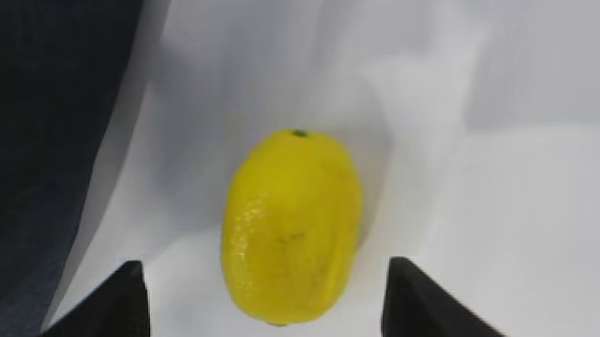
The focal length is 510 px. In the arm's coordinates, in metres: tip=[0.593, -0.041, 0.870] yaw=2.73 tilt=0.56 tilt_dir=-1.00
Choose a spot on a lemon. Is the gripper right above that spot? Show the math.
Lemon: pixel (291, 229)
Going straight down, the gripper lands at: (340, 241)
Gap right in the image ≈ -0.014 m
Gap up in the image ≈ 0.005 m
Image right, in the arm's axes = (cos(yaw), sin(yaw)) = (cos(2.73), sin(2.73)) = (-0.916, 0.400)
Image up, in the arm's axes = (-sin(yaw), cos(yaw)) = (-0.400, -0.916)
Move = gap right × image right + gap up × image up = -0.014 × (-0.916, 0.400) + 0.005 × (-0.400, -0.916) = (0.011, -0.010) m
New position = tip + move = (0.593, -0.041) + (0.011, -0.010) = (0.604, -0.051) m
Length of the move = √(0.011² + (-0.010)²) = 0.015 m
Lined up (within 0.02 m)? 0.015 < 0.02, so yes
